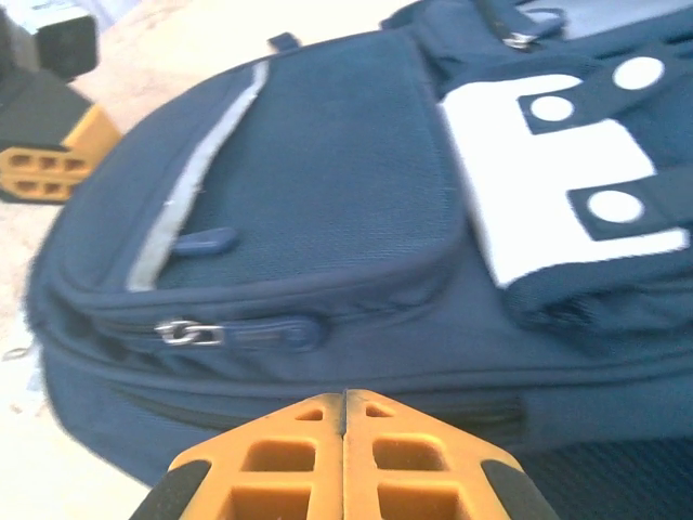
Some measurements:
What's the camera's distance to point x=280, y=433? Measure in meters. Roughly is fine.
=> approximately 0.07 metres
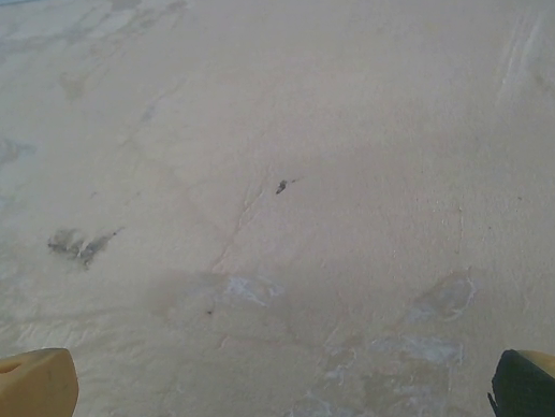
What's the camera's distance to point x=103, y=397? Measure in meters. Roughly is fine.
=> approximately 0.15 metres
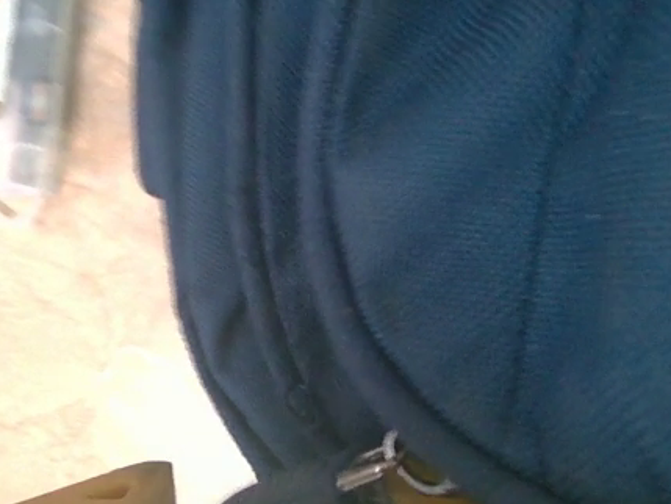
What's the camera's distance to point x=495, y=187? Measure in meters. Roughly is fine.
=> approximately 0.07 metres
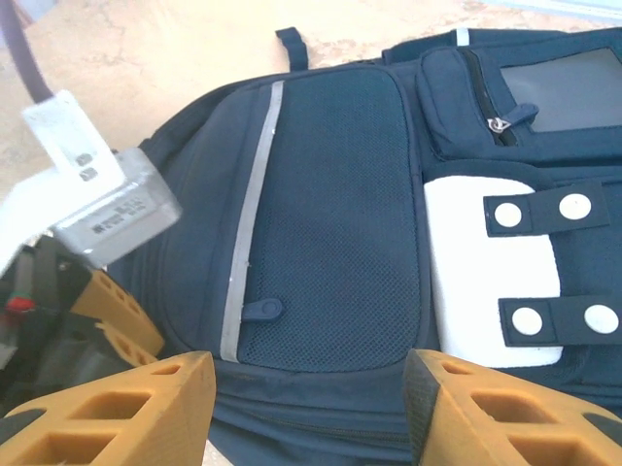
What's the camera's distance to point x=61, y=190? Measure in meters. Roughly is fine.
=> approximately 0.13 metres
